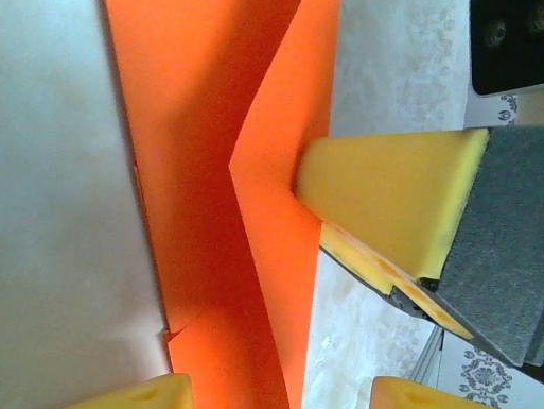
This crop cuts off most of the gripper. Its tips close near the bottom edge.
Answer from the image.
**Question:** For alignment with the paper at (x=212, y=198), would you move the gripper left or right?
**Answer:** Left.

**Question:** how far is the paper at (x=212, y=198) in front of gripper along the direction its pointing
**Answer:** 1.0 inches.

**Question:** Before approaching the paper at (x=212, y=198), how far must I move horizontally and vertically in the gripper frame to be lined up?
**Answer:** 0.7 inches to the left / 1.5 inches up.

